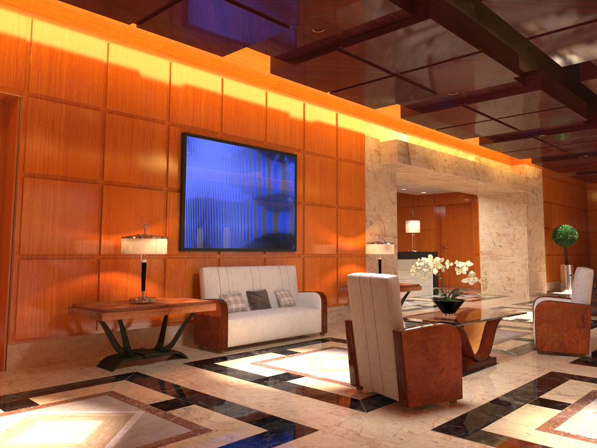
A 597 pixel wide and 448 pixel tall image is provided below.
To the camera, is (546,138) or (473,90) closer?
(473,90)

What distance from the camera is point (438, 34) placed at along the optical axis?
16.8 ft

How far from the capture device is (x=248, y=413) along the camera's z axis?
361 centimetres

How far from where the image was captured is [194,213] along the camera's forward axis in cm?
637

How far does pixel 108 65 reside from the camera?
5731 mm

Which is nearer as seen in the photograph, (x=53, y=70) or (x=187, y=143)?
(x=53, y=70)

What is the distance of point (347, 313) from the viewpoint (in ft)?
28.1

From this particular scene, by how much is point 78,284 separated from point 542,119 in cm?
726

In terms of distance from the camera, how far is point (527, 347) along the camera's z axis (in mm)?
6156

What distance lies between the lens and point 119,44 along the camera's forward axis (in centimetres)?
587

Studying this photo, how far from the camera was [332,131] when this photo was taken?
8.50 meters

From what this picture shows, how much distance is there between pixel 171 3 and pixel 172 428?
3.46 meters

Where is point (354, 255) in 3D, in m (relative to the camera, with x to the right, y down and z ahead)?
(0.95, 0.88, 8.76)

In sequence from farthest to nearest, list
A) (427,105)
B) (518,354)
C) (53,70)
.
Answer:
1. (427,105)
2. (518,354)
3. (53,70)

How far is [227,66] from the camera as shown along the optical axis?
6.99m

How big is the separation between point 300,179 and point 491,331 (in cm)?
362

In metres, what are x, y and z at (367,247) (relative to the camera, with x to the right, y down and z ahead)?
(1.09, 0.69, 8.20)

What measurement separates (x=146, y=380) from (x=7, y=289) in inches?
65.0

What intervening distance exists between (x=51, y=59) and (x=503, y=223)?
12111mm

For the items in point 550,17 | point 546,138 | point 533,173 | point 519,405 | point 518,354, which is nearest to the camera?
point 519,405

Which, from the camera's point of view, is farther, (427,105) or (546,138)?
(546,138)

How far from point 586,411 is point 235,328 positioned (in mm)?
3521

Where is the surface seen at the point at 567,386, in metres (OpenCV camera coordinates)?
(2.29, 1.56, 4.39)
